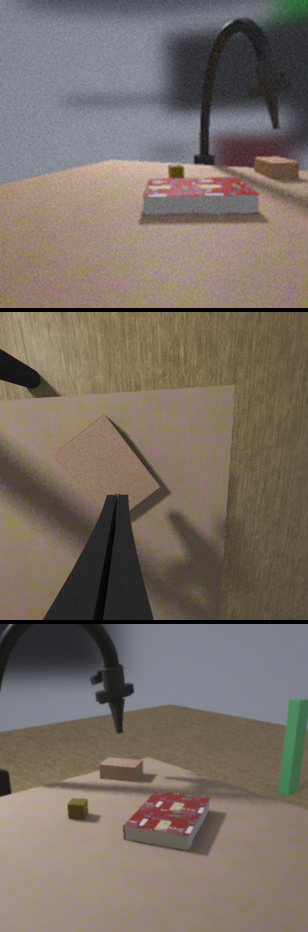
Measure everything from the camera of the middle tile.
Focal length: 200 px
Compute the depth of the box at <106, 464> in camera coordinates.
23.0 cm

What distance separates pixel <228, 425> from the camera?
31.1 cm

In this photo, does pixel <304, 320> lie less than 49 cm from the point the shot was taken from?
nope

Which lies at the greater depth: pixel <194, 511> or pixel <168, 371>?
pixel <168, 371>

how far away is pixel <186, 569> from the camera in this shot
37.1 cm

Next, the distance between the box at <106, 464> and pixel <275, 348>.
138.4 cm

